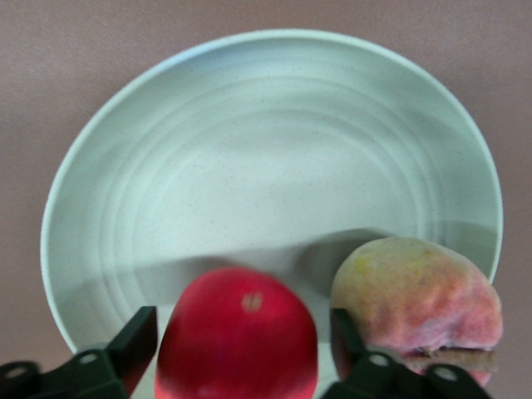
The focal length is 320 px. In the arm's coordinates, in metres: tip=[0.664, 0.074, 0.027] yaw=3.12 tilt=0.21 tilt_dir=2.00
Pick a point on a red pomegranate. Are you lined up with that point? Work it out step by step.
Red pomegranate: pixel (236, 332)
Spot straight below the gripper: (246, 317)
Offset right in the image ≈ -0.005 m
Offset up in the image ≈ 0.018 m, ignoring height (the point only appears below the landing spot because of the viewpoint)
Image right, in the arm's axes = (cos(yaw), sin(yaw)) = (cos(3.12), sin(3.12)) = (-1.000, 0.022)
Image up, in the arm's axes = (-sin(yaw), cos(yaw)) = (-0.022, -1.000)
Move = offset right × image right + offset up × image up = -0.005 × (-1.000, 0.022) + 0.018 × (-0.022, -1.000) = (0.005, -0.018) m
New position = tip + move = (0.664, 0.074) + (0.005, -0.018) = (0.669, 0.056) m
Distance to move = √(0.005² + (-0.018)²) = 0.019 m
Lined up (within 0.02 m)? 0.019 < 0.02, so yes
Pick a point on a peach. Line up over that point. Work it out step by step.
Peach: pixel (416, 299)
Spot straight below the gripper: (246, 317)
Offset right in the image ≈ 0.067 m
Offset up in the image ≈ 0.028 m
Image right, in the arm's axes = (cos(yaw), sin(yaw)) = (cos(3.12), sin(3.12)) = (-1.000, 0.022)
Image up, in the arm's axes = (-sin(yaw), cos(yaw)) = (-0.022, -1.000)
Move = offset right × image right + offset up × image up = 0.067 × (-1.000, 0.022) + 0.028 × (-0.022, -1.000) = (-0.068, -0.027) m
New position = tip + move = (0.664, 0.074) + (-0.068, -0.027) = (0.596, 0.047) m
Distance to move = √((-0.068)² + (-0.027)²) = 0.073 m
Lined up already (within 0.02 m)? 0.073 ≥ 0.02, so no
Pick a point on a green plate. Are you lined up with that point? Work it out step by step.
Green plate: pixel (249, 141)
Spot straight below the gripper: (246, 317)
Offset right in the image ≈ 0.005 m
Offset up in the image ≈ 0.086 m
Image right, in the arm's axes = (cos(yaw), sin(yaw)) = (cos(3.12), sin(3.12)) = (-1.000, 0.022)
Image up, in the arm's axes = (-sin(yaw), cos(yaw)) = (-0.022, -1.000)
Move = offset right × image right + offset up × image up = 0.005 × (-1.000, 0.022) + 0.086 × (-0.022, -1.000) = (-0.007, -0.086) m
New position = tip + move = (0.664, 0.074) + (-0.007, -0.086) = (0.657, -0.012) m
Distance to move = √((-0.007)² + (-0.086)²) = 0.086 m
Lined up (within 0.02 m)? 0.086 ≥ 0.02, so no
